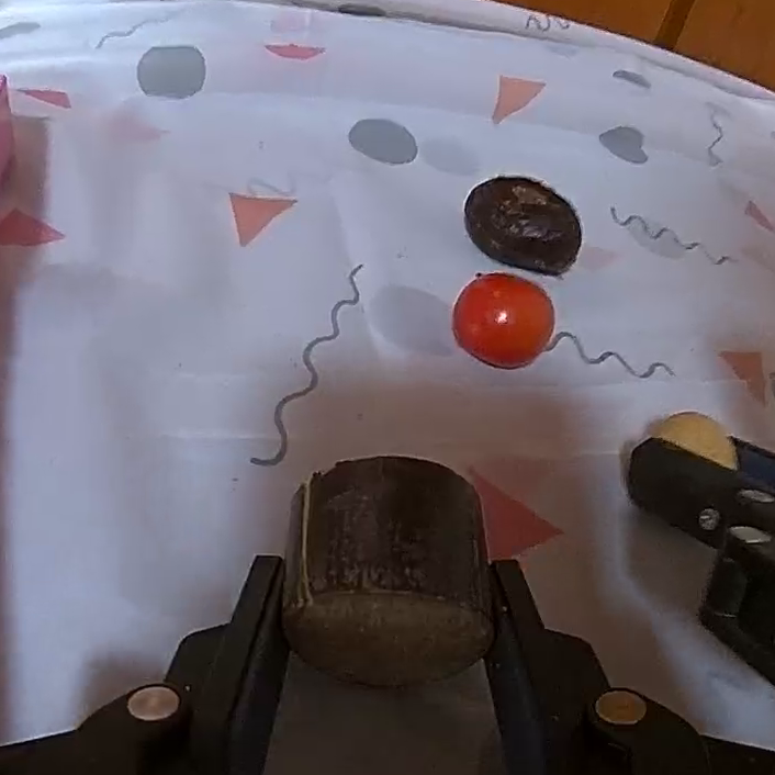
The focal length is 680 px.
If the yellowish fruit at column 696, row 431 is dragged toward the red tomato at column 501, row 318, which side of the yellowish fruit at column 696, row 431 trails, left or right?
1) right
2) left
1
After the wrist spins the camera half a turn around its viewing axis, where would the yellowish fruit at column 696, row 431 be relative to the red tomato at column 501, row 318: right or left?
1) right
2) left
2
